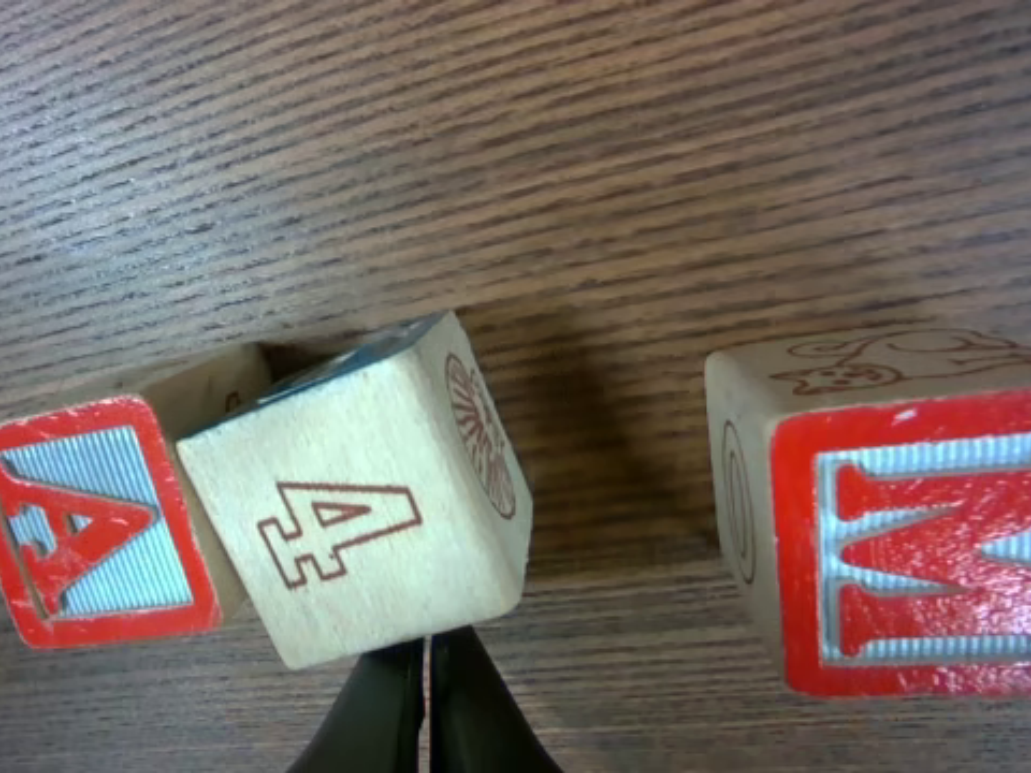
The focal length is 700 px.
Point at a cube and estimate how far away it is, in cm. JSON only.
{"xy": [916, 451], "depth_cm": 6.1}
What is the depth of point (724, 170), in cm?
8.5
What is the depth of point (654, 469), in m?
0.096
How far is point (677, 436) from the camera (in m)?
0.094
